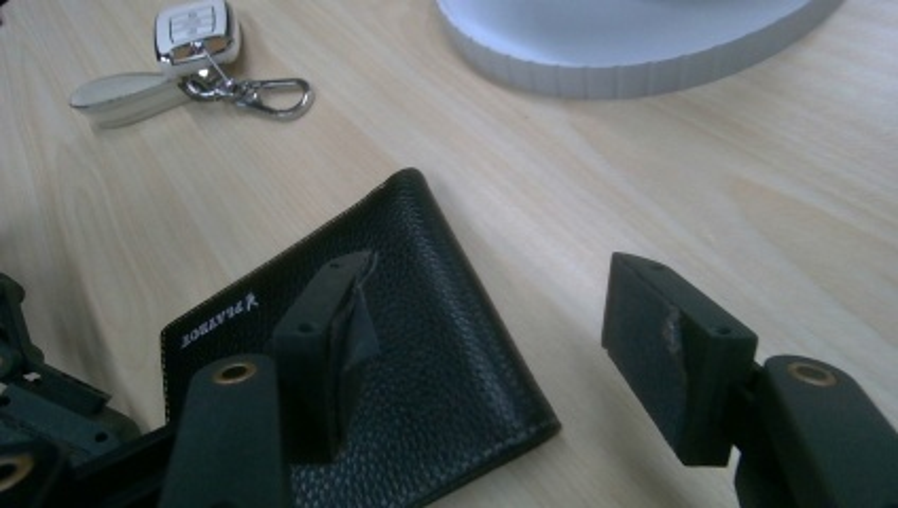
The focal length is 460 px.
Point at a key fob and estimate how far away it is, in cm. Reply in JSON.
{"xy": [198, 26], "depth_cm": 22.7}
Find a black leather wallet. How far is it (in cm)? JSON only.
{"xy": [454, 411], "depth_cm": 12.0}
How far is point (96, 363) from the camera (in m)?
0.19
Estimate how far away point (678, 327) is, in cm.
7.6
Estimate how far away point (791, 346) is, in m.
0.12
